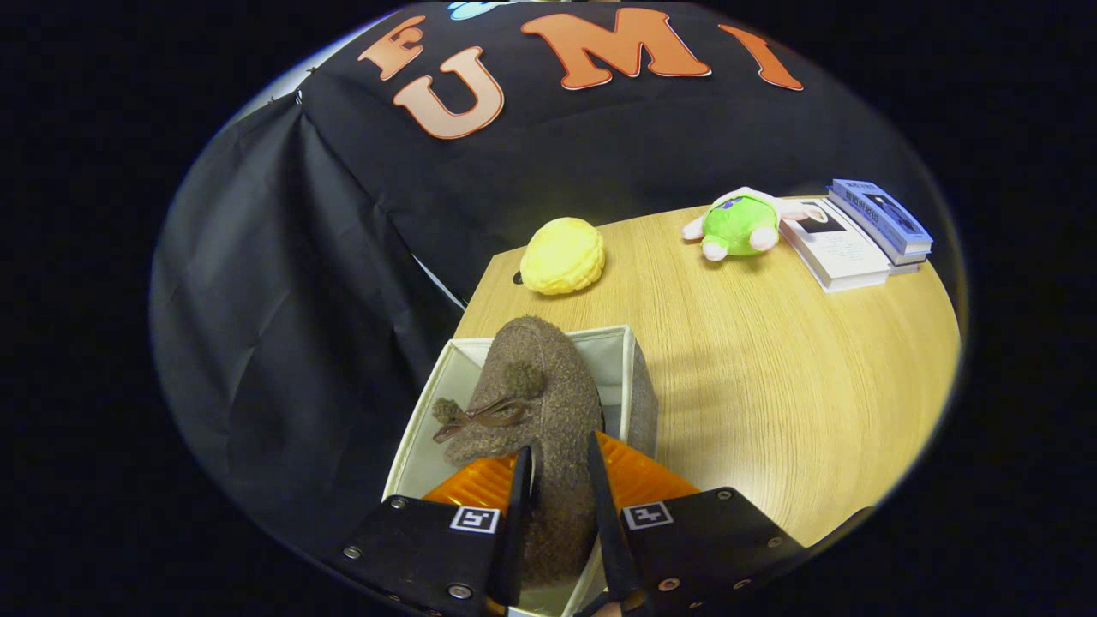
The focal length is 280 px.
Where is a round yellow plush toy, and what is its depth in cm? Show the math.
Position in the image: (566, 251)
Edges: (523, 256), (604, 256)
Size in pixels = 604 − 523 = 81 px
True size ≈ 14.3 cm
Distance from the camera = focal length × true size / size in pixels = 280 × 14.3 / 81 = 49.4 cm
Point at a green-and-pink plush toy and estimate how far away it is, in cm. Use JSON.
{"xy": [737, 224], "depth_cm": 33.0}
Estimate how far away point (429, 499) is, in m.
0.073
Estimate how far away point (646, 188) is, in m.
0.615
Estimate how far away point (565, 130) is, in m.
0.527
